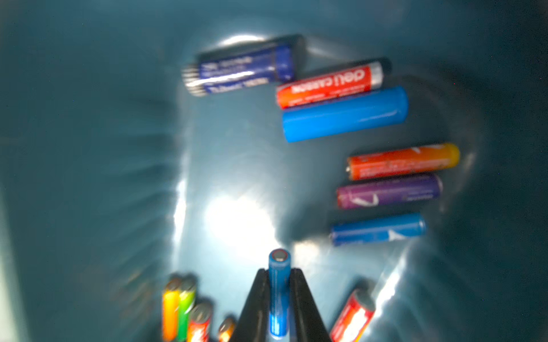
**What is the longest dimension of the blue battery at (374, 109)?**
Roughly 5.0 cm at its longest.

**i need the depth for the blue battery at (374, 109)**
The camera is 7.7 cm from the blue battery at (374, 109).

